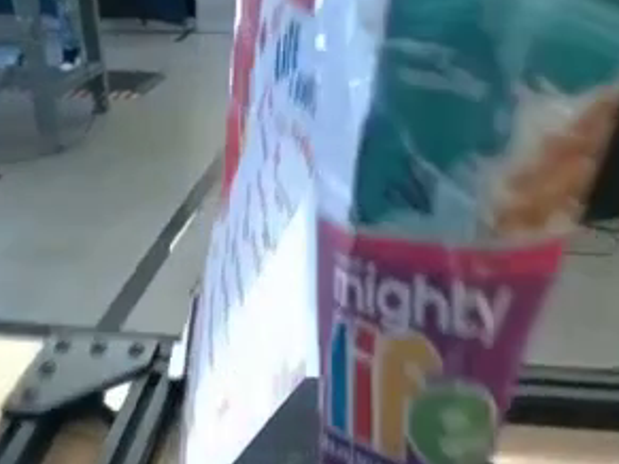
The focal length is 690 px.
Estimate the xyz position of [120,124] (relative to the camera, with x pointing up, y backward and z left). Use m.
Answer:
(0.485, -3.151, 0.867)

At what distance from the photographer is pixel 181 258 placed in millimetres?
2093

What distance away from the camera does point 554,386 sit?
13.29 inches

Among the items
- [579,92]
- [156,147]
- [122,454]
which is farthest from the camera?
[156,147]

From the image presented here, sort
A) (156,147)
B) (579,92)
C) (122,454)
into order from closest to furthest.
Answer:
1. (579,92)
2. (122,454)
3. (156,147)

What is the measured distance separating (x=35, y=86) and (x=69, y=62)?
13.80 inches

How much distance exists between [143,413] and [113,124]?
304.6 centimetres

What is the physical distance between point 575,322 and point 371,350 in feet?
6.222

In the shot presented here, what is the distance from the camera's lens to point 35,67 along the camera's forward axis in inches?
110.54

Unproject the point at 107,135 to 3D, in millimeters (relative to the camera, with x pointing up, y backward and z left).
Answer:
(423, -3041, 895)

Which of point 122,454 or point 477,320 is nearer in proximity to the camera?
point 477,320

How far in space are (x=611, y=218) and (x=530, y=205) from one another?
2.497 metres

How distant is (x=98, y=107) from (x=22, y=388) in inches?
125.78

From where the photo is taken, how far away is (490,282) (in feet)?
0.212

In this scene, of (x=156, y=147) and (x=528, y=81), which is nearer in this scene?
(x=528, y=81)

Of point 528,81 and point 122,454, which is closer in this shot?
point 528,81

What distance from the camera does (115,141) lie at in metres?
2.986

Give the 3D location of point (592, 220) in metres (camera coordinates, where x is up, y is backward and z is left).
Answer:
(0.035, -2.343, -0.938)

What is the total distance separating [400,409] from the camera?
67mm

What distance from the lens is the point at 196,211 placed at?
2373mm

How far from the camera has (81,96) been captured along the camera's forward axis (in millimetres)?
3437

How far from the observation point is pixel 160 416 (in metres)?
0.304

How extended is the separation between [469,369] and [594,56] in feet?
0.097
